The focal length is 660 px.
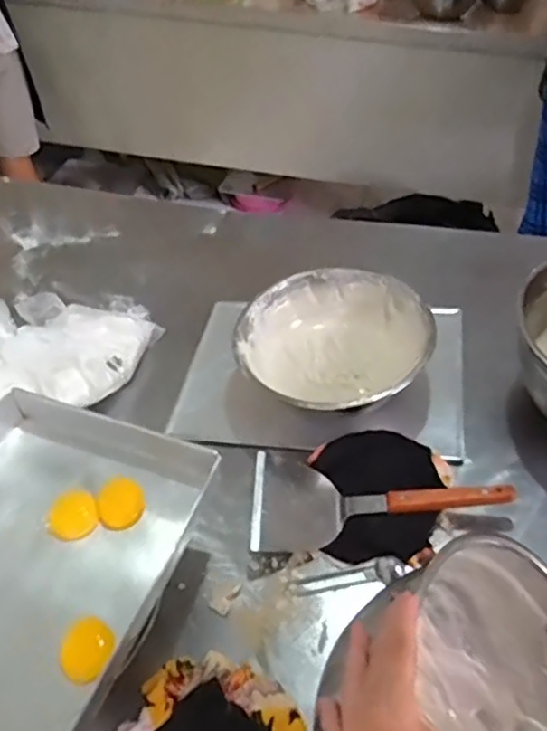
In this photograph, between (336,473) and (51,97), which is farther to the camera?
(51,97)

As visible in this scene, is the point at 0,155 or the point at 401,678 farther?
the point at 0,155

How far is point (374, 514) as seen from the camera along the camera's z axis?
2.265ft

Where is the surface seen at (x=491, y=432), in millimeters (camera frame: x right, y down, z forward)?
(254, 78, 765)

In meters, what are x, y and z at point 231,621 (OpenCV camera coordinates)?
(-0.040, 0.244, 0.651)

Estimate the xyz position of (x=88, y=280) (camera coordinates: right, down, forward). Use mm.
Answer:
(-291, -134, 1048)

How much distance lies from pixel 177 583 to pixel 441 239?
676mm

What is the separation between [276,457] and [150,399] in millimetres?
206

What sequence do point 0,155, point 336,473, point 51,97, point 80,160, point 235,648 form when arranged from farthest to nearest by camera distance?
point 80,160, point 51,97, point 0,155, point 336,473, point 235,648

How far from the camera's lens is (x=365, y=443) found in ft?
2.476

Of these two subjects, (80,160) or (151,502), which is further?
(80,160)

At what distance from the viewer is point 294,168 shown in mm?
2573

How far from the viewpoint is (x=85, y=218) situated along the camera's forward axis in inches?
44.21

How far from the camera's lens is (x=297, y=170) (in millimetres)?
2579

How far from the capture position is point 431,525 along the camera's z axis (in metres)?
0.675

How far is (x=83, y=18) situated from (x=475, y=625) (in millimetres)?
2202

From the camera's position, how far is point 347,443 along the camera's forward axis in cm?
75.7

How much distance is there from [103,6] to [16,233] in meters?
1.376

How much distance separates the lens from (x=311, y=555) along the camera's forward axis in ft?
2.232

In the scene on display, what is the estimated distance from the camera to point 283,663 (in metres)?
0.613

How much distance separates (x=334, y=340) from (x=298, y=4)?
1.460 metres

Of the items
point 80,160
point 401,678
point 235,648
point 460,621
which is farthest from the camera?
point 80,160

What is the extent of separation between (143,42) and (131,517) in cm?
201.0
